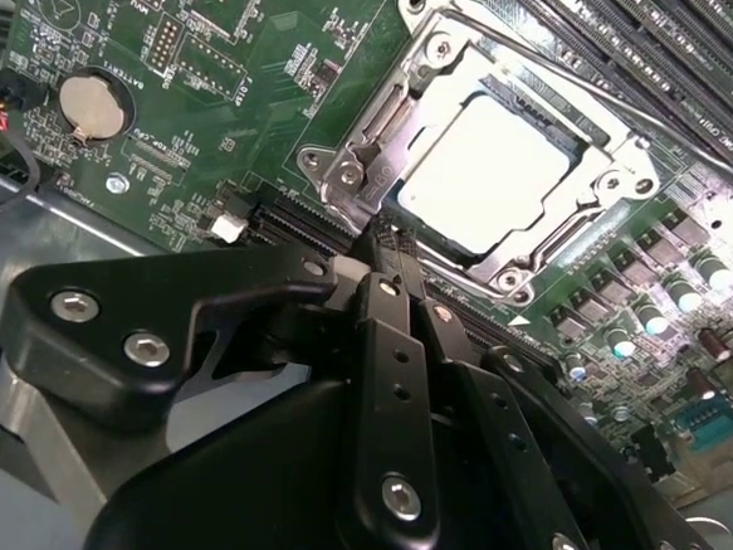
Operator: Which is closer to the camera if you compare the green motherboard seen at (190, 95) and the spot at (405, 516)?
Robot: the spot at (405, 516)
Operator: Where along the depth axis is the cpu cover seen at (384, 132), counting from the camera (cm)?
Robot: 15.3 cm
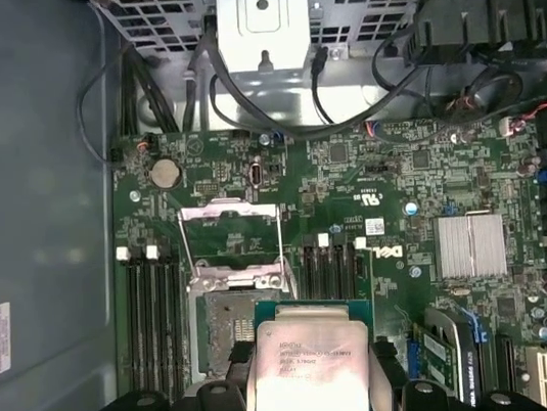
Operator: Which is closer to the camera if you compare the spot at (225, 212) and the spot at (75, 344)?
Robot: the spot at (75, 344)
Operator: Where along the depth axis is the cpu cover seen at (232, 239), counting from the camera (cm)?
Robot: 28.7 cm
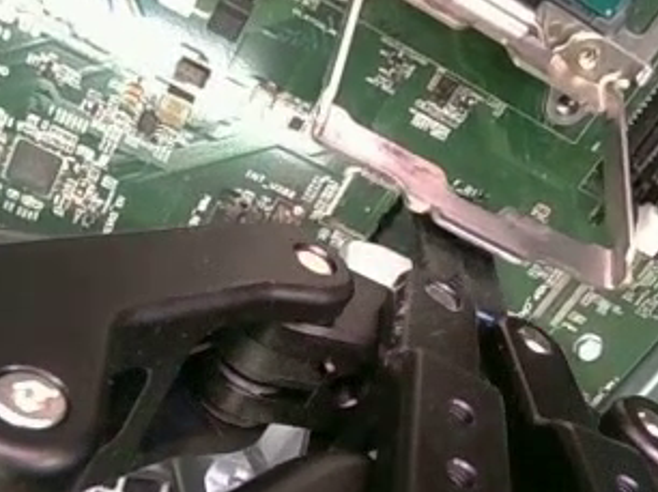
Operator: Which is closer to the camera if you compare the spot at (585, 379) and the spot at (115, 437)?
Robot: the spot at (115, 437)
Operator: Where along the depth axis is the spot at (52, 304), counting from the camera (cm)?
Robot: 8.2 cm
